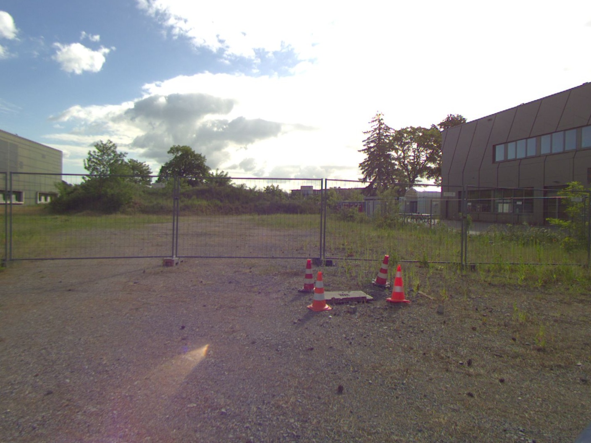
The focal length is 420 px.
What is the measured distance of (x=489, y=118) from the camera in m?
40.2

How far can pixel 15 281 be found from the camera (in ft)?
23.4

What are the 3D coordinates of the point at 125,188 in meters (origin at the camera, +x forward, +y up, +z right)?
(49.96, 3.88, -20.80)

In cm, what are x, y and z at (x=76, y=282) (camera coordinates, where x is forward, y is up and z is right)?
(719, -104, -386)

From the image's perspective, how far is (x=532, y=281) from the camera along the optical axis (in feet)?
27.4

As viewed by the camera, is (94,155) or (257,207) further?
(257,207)

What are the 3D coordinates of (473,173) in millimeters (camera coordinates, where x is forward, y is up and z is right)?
(42878, 4729, 17929)

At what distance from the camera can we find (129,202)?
45.8 m

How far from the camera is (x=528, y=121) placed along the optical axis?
35.6m

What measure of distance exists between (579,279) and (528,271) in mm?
1020

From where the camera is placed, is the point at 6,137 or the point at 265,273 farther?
the point at 6,137

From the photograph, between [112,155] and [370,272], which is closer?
[370,272]

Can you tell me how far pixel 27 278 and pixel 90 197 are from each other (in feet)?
136

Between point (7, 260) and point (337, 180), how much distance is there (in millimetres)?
7487

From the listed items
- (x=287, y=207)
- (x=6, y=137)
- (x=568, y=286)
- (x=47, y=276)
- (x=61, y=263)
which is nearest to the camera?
(x=47, y=276)

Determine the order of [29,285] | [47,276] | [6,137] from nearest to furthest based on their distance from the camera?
[29,285], [47,276], [6,137]

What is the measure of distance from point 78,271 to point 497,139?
130 feet

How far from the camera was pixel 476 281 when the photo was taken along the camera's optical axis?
822cm

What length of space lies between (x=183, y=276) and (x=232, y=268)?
1.30m

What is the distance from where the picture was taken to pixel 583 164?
1200 inches

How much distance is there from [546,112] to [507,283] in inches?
1250

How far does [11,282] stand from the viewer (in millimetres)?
7147

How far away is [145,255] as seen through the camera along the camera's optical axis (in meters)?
10.8
